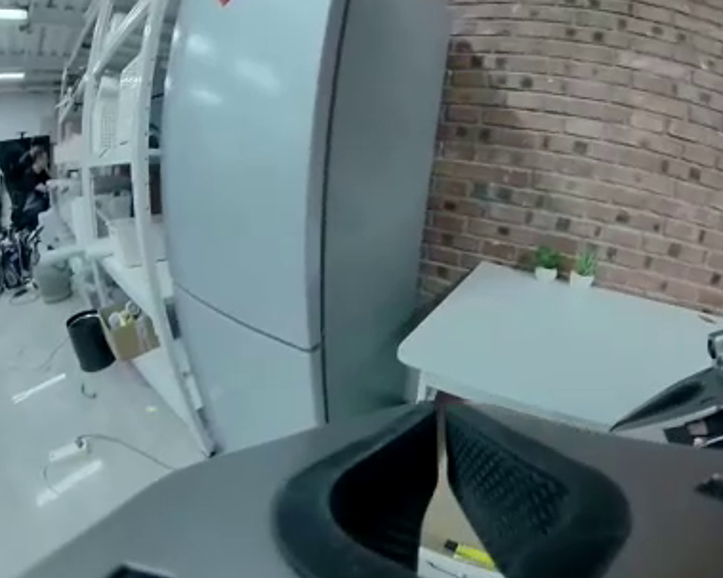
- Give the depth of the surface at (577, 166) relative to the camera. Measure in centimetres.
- I'd estimate 61.7 cm.
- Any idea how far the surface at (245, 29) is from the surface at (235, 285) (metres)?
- My estimate is 0.454 m.
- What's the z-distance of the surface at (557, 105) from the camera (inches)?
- Roughly 23.2 in.
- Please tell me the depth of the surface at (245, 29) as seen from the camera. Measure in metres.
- Estimated at 0.379 m.
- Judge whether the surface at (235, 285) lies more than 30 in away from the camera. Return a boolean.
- False
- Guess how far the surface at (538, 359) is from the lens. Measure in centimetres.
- I'd say 39.1 cm.
